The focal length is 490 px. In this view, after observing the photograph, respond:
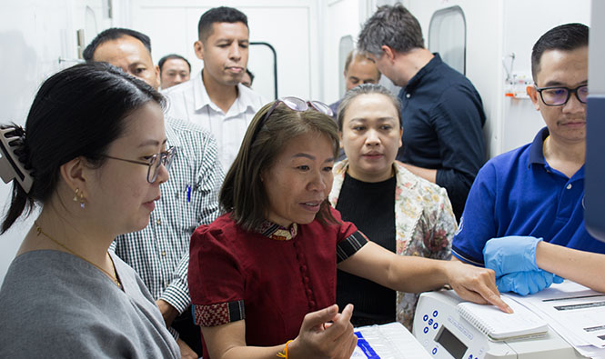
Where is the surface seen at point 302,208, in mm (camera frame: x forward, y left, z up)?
(1255, 0, -74)

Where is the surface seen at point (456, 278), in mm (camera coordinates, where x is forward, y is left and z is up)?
(1313, -408, -263)

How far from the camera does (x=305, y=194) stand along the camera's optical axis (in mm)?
1244

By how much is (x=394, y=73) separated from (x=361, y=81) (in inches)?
29.2

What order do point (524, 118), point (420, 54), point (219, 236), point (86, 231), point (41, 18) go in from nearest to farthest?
point (86, 231), point (219, 236), point (41, 18), point (524, 118), point (420, 54)

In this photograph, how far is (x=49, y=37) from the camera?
1.78 m

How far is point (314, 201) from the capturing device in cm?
126

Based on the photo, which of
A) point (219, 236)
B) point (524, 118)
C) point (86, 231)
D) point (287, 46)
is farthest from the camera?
point (287, 46)

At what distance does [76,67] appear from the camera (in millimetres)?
940

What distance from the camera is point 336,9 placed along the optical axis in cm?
472

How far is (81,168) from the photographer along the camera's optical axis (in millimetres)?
901

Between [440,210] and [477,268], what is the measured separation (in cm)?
50

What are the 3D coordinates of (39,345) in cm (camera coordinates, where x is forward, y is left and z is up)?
(74, 39, -25)

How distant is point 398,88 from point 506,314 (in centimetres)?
266

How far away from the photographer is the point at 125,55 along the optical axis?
80.0 inches

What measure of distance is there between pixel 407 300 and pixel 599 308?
2.04 ft

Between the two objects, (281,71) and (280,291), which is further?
(281,71)

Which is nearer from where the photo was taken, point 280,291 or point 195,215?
point 280,291

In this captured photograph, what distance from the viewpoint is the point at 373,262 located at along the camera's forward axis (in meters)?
1.44

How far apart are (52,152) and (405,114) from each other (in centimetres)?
205

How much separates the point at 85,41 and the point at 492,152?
85.5 inches

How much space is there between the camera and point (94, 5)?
2.99m

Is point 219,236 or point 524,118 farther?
point 524,118
